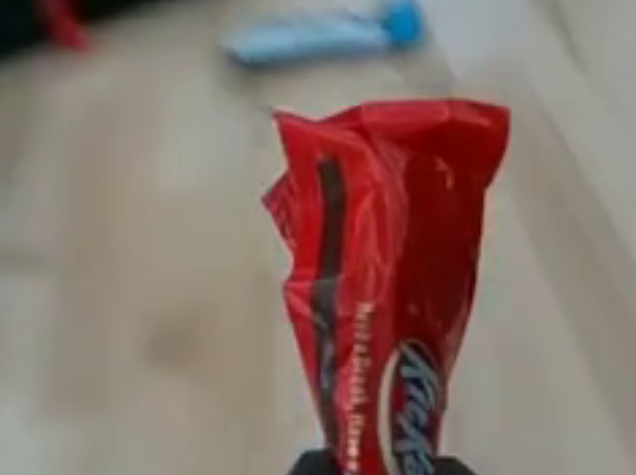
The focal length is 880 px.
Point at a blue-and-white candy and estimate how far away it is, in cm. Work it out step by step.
Pixel: (322, 31)
Edge pixels: (229, 58), (420, 16)
Apparent span = sqrt((420 - 229)^2 + (58 - 16)^2) = 196 px
Real span: about 8.9 cm
Distance = focal length * real span / apparent span = 880 * 8.9 / 196 = 40.0 cm
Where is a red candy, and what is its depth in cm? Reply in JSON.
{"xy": [392, 253], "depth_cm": 9.4}
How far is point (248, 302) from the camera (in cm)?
30.3
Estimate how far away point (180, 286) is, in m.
0.321
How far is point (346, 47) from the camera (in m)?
0.389
